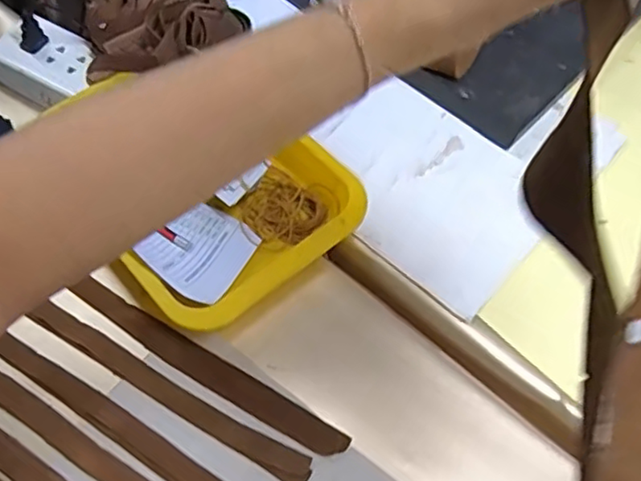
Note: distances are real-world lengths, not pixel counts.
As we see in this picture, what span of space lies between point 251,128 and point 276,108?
0.49 inches

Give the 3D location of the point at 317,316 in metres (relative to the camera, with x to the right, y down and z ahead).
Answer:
(-0.007, 0.063, 0.518)

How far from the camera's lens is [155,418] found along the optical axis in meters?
0.444

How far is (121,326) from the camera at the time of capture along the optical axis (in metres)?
0.471

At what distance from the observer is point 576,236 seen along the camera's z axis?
31.1 centimetres

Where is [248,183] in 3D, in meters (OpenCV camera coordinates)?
(-0.065, -0.048, 0.532)

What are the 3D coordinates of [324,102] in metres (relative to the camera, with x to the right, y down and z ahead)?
(-0.001, -0.055, 0.254)

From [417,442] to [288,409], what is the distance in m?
0.100

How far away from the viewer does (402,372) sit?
0.514m

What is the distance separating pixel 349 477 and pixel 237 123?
304 millimetres

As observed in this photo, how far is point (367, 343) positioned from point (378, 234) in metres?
0.098

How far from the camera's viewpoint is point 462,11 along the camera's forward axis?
242 mm

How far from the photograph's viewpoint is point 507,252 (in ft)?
1.857

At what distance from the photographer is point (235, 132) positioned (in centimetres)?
24.5

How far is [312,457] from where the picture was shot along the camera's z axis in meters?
0.450

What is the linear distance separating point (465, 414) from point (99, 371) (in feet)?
0.933

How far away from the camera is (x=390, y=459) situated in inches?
18.49
